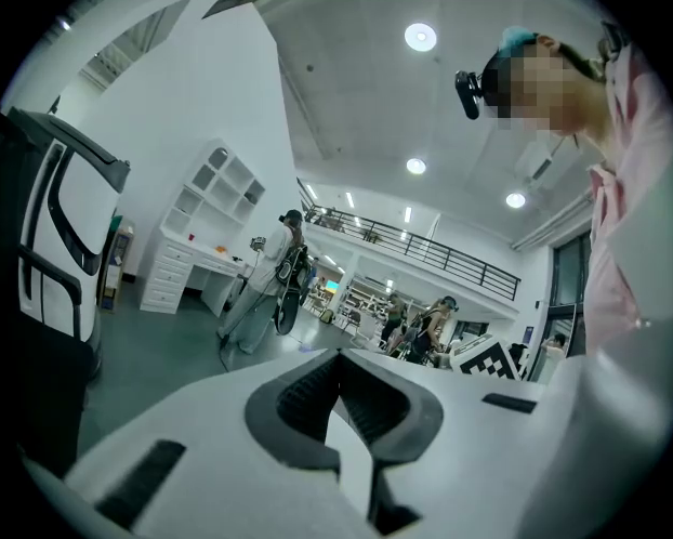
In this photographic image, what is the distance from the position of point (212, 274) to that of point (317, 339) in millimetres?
2100

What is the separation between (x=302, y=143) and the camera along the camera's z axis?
5465 mm

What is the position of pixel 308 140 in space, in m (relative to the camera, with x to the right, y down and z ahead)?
(-1.051, -4.959, 5.249)

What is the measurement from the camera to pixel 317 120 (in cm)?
447.9

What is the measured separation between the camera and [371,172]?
539.9 centimetres

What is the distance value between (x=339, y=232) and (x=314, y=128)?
13.371 feet

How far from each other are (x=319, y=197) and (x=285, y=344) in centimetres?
665.0

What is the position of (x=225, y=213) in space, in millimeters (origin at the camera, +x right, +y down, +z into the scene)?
(-1395, -705, 1768)

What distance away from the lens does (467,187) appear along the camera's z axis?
422.1 centimetres

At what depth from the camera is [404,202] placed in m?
5.452

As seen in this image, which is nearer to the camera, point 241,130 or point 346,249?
point 241,130

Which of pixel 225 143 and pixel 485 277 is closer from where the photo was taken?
pixel 225 143

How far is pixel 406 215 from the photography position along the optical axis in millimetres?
5736

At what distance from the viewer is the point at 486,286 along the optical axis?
388.3 centimetres

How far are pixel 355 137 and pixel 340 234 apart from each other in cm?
346.4

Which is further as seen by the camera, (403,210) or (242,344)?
(403,210)

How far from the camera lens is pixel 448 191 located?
14.964 ft

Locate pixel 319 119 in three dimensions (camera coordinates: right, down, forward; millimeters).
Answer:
(-569, -5140, 4411)

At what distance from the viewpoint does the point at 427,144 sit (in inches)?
148.39

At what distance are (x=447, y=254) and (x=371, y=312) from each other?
115.27 inches

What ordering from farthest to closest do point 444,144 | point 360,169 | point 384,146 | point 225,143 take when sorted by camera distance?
point 360,169, point 384,146, point 444,144, point 225,143

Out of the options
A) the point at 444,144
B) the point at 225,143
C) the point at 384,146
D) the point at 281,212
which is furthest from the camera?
the point at 384,146

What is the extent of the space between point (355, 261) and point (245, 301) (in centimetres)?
374.3
